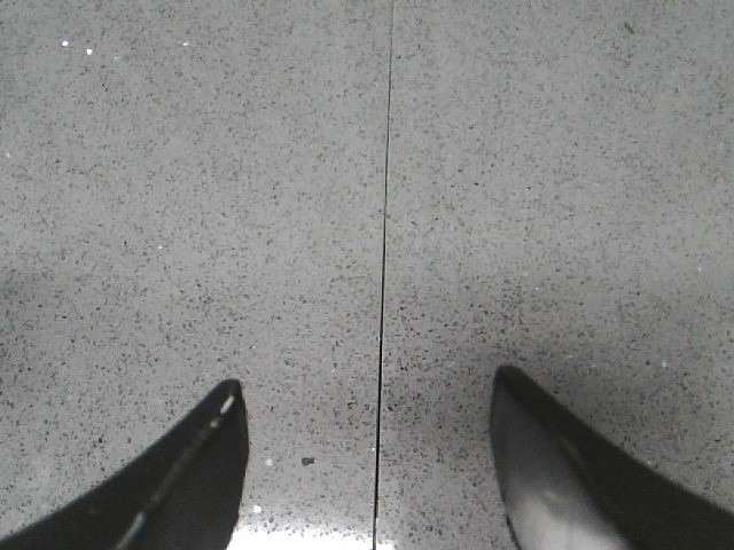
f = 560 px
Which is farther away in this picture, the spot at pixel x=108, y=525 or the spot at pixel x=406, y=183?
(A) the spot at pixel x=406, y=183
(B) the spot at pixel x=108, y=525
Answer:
A
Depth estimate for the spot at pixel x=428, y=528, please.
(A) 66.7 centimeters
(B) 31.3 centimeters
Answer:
B
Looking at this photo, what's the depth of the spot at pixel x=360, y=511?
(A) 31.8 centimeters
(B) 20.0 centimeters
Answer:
A
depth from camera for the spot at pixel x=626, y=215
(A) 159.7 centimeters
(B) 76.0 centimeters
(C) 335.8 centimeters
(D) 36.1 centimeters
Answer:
D
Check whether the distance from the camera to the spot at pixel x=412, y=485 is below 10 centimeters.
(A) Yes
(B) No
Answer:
B
